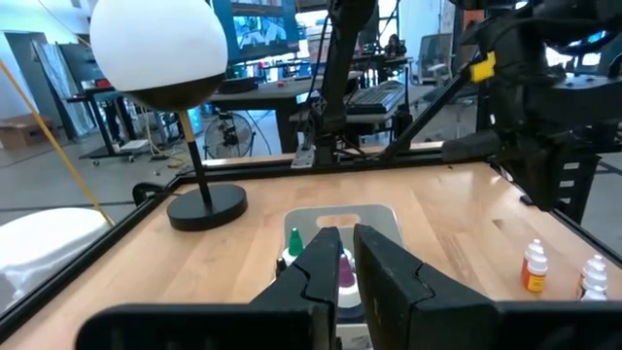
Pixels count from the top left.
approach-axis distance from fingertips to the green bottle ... 16.6 centimetres.
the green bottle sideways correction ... Left by 2.9 centimetres.
